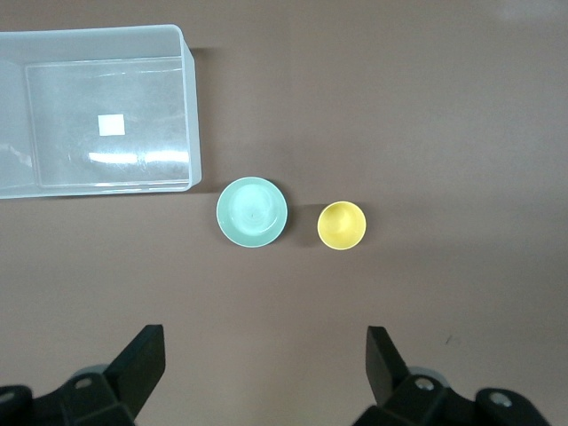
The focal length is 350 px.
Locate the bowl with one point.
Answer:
[253, 212]

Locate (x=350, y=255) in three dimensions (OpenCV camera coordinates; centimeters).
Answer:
(11.6, 7.0, 63.3)

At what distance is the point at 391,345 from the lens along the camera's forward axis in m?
0.131

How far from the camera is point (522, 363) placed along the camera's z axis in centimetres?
65.5

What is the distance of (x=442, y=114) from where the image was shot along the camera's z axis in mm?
603

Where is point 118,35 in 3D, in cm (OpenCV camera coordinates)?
(-25.4, -27.4, 51.4)

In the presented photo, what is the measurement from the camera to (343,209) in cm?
59.8

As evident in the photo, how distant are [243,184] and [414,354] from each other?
45.7 centimetres

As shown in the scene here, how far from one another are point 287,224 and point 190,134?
0.743 feet

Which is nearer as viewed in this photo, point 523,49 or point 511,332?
point 523,49

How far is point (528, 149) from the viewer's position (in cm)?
60.9

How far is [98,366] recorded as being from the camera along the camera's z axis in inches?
25.99

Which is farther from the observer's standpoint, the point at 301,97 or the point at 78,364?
the point at 78,364

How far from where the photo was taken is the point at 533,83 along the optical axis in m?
0.595

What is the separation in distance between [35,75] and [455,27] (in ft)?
2.410

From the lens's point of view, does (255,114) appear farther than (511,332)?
No

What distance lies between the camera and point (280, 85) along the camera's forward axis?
0.598m

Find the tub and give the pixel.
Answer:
(143, 106)

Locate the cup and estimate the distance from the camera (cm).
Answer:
(342, 225), 60.7 cm

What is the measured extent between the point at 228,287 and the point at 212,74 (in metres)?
0.383
